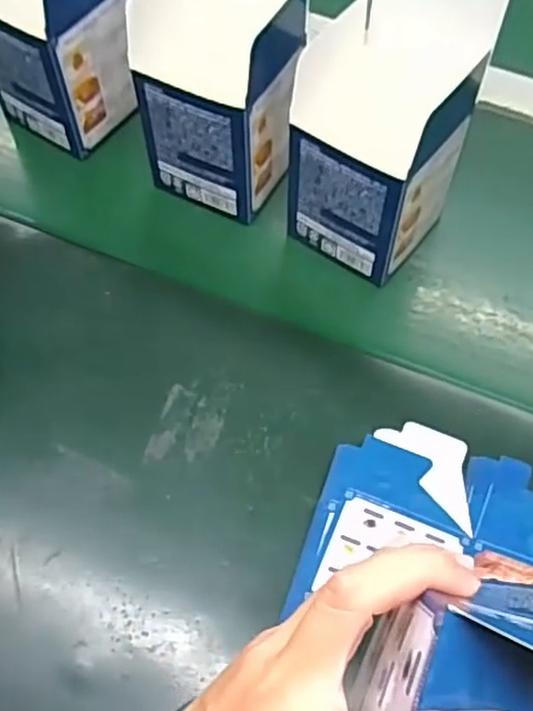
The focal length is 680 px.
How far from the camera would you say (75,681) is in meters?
0.343

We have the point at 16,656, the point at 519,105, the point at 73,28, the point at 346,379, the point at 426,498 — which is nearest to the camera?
the point at 16,656

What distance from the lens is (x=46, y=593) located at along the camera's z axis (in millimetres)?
373

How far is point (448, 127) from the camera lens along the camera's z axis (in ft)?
1.408

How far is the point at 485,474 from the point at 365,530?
0.082 m

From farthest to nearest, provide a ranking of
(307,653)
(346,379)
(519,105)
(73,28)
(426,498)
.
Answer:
(519,105) > (73,28) > (346,379) > (426,498) > (307,653)

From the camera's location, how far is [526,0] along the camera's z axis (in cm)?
65.8

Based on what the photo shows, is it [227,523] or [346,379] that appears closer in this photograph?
[227,523]

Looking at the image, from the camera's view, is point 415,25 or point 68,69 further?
point 68,69

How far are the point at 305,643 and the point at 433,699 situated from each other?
0.135ft

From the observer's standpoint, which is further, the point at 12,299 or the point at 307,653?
the point at 12,299

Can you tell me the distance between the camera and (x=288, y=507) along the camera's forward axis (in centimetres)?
39.9

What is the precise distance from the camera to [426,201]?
466mm

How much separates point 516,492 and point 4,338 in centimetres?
34.1

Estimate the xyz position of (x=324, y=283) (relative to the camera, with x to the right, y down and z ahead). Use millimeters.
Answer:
(41, -45, 500)

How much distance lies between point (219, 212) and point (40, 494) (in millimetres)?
240

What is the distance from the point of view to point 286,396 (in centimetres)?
44.2

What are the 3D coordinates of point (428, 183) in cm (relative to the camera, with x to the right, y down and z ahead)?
(10.0, -10.0, 45.4)

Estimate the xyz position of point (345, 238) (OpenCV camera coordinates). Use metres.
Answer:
(0.053, -0.072, 0.481)

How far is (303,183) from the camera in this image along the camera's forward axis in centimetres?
47.1

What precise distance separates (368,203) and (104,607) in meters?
0.289

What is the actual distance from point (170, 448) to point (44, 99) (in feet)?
0.870

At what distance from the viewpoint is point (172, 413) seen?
43.5 cm
